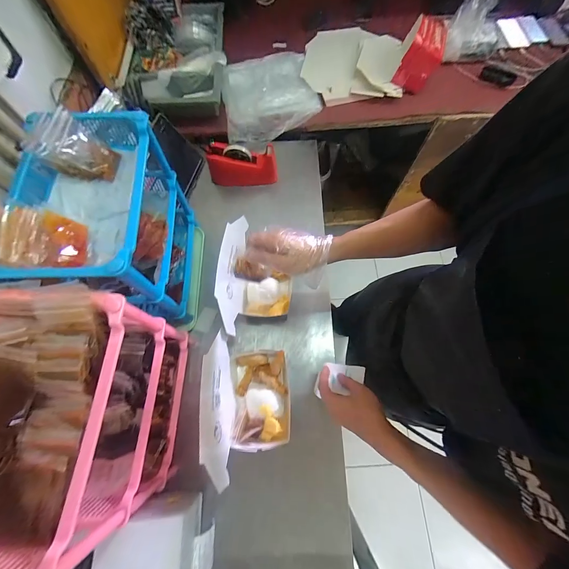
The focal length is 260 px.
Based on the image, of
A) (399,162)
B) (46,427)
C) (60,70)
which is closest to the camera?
(46,427)

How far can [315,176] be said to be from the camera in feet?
3.024

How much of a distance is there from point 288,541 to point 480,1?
4.986 ft

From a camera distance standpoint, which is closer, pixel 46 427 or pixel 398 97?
pixel 46 427

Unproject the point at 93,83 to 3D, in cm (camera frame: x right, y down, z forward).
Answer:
(-50.7, -53.2, 69.1)

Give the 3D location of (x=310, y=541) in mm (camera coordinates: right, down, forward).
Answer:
(54, 523, 531)

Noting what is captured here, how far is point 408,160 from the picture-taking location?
154.3 centimetres

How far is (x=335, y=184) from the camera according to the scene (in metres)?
1.694

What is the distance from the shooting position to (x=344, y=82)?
96.6cm

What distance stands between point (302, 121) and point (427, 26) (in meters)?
0.435

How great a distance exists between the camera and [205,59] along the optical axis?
2.715ft

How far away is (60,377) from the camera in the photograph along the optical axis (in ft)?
1.030

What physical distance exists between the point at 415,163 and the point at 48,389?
4.003 feet

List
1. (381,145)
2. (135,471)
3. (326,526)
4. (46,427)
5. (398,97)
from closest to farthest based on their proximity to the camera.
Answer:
(46,427), (135,471), (326,526), (398,97), (381,145)

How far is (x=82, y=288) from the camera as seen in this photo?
333 mm

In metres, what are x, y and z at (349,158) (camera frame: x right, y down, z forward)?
(0.385, -0.740, 1.533)

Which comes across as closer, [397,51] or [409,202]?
[397,51]

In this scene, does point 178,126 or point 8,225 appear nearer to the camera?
point 8,225

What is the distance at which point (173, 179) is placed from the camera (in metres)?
0.580

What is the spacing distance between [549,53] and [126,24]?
55.31 inches

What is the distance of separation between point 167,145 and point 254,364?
28.47 inches

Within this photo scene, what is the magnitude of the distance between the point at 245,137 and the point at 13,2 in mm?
525

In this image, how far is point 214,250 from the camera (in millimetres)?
896
